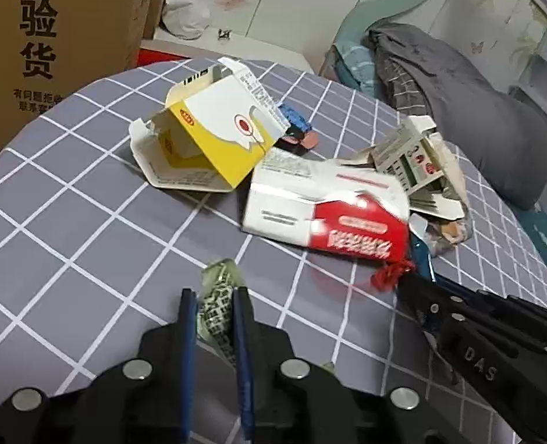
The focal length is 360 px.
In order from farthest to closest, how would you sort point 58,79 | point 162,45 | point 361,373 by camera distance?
point 162,45
point 58,79
point 361,373

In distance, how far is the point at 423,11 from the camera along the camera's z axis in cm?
134.6

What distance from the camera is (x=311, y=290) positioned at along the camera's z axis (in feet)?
0.635

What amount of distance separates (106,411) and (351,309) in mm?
155

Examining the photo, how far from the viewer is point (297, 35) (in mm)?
1425

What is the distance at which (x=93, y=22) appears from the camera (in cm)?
65.4

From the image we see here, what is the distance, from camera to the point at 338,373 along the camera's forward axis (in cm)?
16.5

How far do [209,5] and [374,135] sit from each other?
1260mm

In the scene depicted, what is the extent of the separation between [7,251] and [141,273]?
2.63 inches

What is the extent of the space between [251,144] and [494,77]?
79.61 inches

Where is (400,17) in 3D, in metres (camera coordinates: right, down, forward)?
(0.618, -0.907, 1.367)

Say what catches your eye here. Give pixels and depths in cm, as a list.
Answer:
- tall cardboard box (56, 13): 60.7 cm
- small crumpled green-and-white wrapper (217, 289): 13.2 cm
- round table (69, 240): 15.2 cm

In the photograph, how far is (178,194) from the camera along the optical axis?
202mm

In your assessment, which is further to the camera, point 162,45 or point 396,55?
point 396,55

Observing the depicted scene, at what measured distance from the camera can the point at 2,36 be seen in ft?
1.982

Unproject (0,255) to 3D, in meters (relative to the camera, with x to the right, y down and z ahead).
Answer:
(-0.125, 0.017, 0.130)

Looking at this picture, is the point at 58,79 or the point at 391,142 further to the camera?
the point at 58,79

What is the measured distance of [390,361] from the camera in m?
0.182
